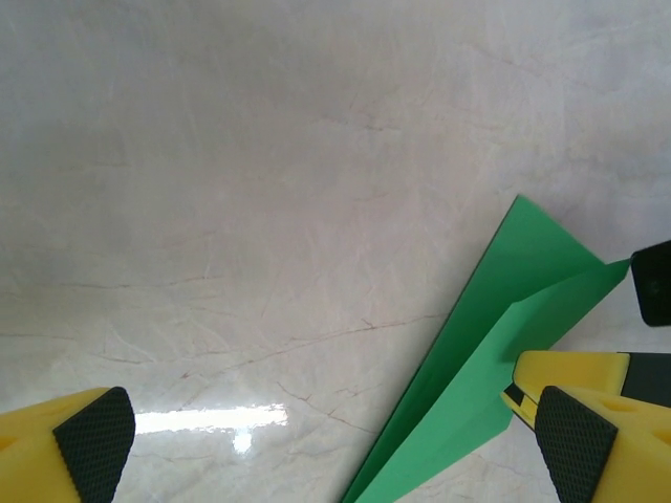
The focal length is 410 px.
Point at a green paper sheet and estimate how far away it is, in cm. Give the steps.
Location: (537, 280)
Edge pixels: (423, 483), (570, 236)
Size in the image = √((570 − 423)² + (483 − 236)²) = 287 px
Physical size ≈ 15.0 cm
Distance from the camera = focal length × physical size / size in the image = 410 × 15.0 / 287 = 21.4 cm
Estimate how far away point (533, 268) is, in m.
0.210
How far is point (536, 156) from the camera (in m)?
0.214
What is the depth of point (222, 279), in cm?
13.5
